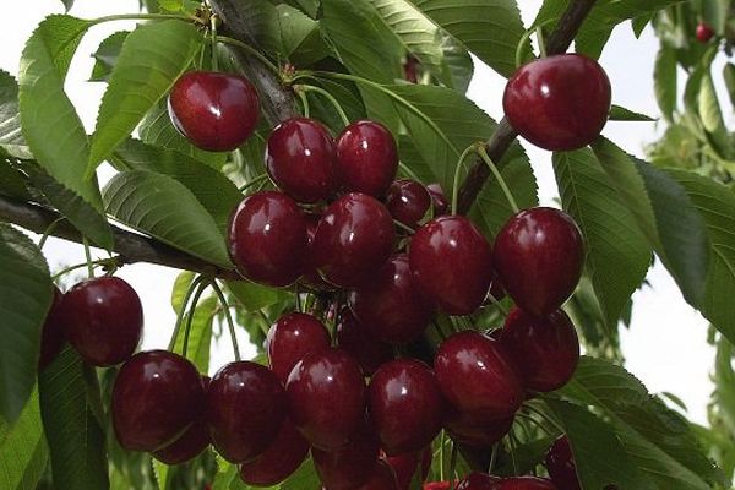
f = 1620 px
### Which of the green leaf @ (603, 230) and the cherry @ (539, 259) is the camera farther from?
The green leaf.

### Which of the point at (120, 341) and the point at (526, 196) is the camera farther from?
The point at (526, 196).

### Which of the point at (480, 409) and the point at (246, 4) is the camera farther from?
The point at (246, 4).

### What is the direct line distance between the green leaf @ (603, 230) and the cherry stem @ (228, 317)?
103 mm.

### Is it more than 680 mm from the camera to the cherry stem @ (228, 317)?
Nope.

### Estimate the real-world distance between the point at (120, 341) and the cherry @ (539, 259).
103 mm.

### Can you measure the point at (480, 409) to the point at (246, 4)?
145 mm.

